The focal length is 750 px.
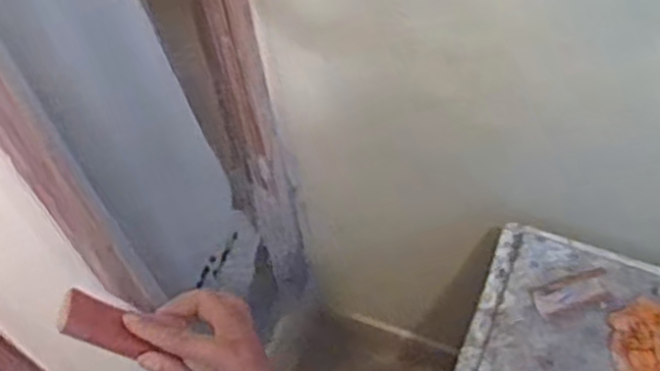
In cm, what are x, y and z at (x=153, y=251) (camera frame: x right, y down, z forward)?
(-27.6, 10.4, 116.6)

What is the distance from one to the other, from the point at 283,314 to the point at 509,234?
25.94 inches

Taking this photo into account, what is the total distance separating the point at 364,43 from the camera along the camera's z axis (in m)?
1.072

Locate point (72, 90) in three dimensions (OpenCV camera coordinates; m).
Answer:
(-0.306, -0.112, 0.878)

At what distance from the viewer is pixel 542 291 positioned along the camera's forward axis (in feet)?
3.321

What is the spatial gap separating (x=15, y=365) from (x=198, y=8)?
0.470 m

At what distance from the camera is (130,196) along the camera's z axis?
1065mm

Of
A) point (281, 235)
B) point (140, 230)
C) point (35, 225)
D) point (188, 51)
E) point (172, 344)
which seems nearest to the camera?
point (172, 344)

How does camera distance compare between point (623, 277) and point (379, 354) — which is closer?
point (623, 277)

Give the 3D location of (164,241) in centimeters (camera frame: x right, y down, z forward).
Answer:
(-25.9, 8.8, 116.5)

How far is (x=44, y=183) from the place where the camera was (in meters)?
0.669

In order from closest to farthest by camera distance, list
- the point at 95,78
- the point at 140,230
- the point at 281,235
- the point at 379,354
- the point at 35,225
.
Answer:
the point at 35,225, the point at 95,78, the point at 140,230, the point at 281,235, the point at 379,354

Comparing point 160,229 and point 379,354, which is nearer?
point 160,229

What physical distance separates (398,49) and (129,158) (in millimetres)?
406

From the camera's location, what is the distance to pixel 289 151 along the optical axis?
1289 mm

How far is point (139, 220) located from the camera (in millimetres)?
1110

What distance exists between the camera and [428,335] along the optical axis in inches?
68.99

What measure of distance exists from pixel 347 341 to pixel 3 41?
114.5cm

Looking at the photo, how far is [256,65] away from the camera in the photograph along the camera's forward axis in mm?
1066

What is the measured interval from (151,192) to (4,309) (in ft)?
1.442

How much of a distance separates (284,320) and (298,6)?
2.623 ft

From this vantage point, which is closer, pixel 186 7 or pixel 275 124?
pixel 186 7

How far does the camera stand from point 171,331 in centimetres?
59.4
